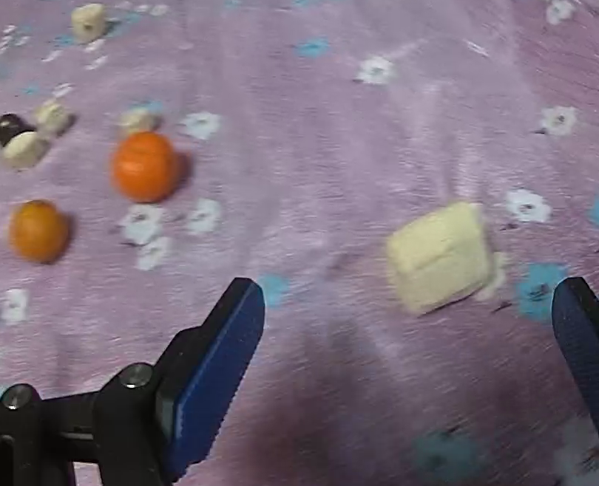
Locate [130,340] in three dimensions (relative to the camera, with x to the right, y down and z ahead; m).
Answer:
(-0.069, 0.040, 0.173)

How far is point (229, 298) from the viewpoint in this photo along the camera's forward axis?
107mm

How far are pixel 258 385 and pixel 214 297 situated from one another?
0.139ft

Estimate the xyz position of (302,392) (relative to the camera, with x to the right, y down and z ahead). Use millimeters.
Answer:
(-1, 49, 146)

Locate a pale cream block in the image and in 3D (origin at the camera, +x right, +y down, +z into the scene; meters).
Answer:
(439, 257), at (0.045, 0.005, 0.143)

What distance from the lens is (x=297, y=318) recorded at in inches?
6.40

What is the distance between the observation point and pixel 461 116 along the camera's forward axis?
0.200 metres

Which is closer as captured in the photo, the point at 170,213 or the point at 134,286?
the point at 134,286

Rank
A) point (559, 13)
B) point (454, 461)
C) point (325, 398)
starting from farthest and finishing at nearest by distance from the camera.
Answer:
point (559, 13) → point (325, 398) → point (454, 461)

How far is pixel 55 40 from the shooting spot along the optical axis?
1.250 ft

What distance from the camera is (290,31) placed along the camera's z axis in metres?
0.284

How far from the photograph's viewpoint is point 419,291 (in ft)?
0.473

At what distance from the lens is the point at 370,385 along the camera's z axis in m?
0.142

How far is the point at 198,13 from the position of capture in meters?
0.339

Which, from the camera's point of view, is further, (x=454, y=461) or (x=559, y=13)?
(x=559, y=13)

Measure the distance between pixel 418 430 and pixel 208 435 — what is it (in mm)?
70

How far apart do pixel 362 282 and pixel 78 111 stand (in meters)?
0.238

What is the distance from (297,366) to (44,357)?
116mm
